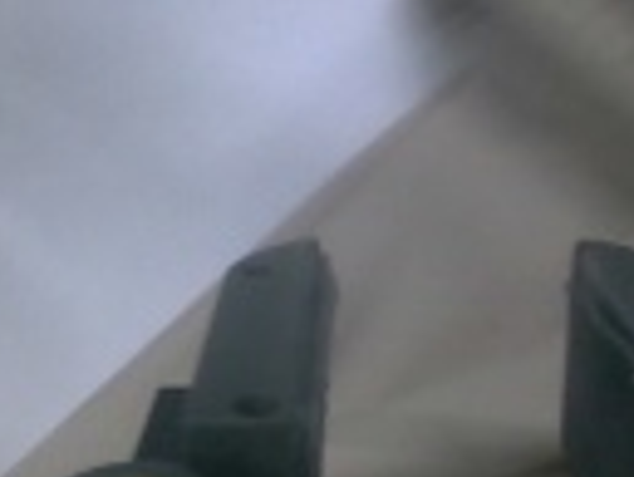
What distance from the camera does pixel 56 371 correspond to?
0.606 ft

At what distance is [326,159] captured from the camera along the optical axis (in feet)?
0.65

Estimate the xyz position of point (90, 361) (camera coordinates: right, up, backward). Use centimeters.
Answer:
(-3.9, -2.1, -18.4)

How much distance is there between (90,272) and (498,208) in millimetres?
74

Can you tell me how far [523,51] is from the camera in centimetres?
18.9

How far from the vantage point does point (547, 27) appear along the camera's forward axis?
18.3 centimetres

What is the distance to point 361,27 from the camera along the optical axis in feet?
0.70

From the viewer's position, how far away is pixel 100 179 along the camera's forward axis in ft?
0.68

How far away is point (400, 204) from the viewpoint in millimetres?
183

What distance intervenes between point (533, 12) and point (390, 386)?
7.0cm

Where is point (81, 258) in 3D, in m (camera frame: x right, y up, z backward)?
(-0.043, -0.004, -0.197)

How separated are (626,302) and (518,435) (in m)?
0.07

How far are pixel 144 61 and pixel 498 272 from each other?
93 mm

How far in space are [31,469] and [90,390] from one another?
0.02 metres

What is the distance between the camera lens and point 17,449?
0.18 meters

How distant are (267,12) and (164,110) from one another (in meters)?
0.03

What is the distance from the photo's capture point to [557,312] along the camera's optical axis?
0.17 metres

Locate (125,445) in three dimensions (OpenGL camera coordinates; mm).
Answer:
(-31, -33, -171)
